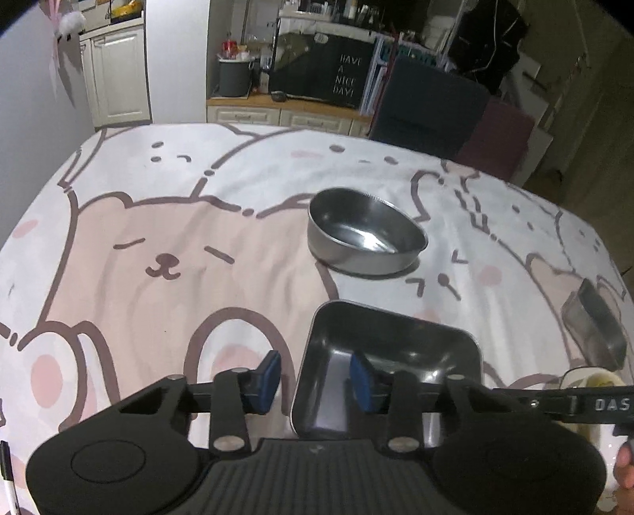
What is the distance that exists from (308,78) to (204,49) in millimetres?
717

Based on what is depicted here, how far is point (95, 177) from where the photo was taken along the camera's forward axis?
31.2 cm

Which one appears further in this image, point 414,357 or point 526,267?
point 526,267

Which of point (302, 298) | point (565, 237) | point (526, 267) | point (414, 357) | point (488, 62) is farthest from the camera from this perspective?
point (488, 62)

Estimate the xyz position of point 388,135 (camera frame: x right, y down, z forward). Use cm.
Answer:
(28.4, -60.4, 102.5)

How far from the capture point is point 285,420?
0.20 metres

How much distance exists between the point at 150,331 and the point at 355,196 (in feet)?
0.77

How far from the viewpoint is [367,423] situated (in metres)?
0.20

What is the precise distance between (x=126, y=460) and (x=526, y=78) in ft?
8.03

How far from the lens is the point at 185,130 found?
0.40 meters

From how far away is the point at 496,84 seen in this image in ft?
4.42

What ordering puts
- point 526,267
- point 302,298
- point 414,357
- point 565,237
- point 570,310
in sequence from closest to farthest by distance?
point 414,357 → point 302,298 → point 570,310 → point 526,267 → point 565,237

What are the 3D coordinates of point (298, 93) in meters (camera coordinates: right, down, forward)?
(-0.114, -1.319, 1.676)

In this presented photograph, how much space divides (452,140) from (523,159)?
151.7cm

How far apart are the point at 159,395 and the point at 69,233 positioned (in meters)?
0.31

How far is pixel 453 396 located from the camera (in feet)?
0.26

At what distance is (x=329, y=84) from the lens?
1.61 meters

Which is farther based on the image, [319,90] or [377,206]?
[319,90]

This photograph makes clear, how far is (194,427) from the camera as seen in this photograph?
0.18m

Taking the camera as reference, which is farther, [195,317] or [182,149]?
[182,149]

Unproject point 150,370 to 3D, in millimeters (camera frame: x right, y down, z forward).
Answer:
(-129, 64, 200)

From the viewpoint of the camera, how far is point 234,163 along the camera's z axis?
1.193 ft

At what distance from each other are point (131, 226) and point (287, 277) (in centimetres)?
18.5
